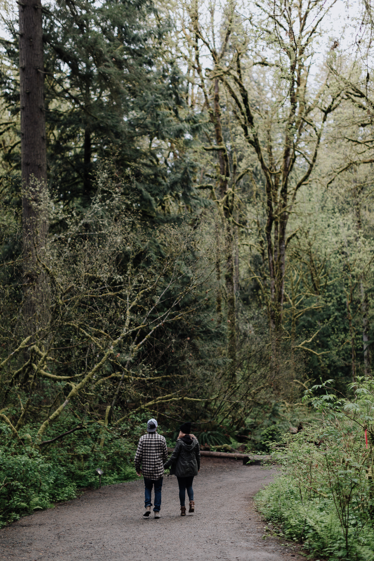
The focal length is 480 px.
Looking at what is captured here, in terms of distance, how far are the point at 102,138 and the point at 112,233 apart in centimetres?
483

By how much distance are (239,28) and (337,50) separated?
25.8 ft

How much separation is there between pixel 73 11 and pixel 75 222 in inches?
247

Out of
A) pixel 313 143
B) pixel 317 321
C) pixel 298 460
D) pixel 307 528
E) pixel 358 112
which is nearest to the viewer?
pixel 307 528

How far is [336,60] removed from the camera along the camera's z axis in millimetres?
11414

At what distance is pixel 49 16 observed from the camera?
1396 centimetres

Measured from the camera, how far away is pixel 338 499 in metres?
5.08

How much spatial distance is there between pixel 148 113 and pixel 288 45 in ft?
25.0

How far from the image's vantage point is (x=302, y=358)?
2020cm

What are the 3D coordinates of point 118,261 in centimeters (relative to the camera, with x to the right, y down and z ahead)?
(-192, -54, 1329)

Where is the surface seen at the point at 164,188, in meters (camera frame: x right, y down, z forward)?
(-0.71, -2.91, 15.02)

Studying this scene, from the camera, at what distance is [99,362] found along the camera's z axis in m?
10.1

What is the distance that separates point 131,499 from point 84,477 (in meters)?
1.48

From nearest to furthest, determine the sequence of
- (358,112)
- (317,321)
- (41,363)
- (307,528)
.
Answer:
(307,528) < (41,363) < (358,112) < (317,321)

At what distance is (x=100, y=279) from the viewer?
11555 mm

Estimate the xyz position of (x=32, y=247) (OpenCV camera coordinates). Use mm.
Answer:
(-3582, -771, 11000)

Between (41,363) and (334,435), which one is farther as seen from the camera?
(41,363)

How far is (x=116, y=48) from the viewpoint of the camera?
13.8 metres

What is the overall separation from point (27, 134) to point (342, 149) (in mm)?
15752

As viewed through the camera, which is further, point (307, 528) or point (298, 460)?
point (298, 460)

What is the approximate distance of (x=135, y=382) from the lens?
1245 centimetres

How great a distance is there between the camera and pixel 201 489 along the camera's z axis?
1072cm

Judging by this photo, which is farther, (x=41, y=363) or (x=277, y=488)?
(x=41, y=363)
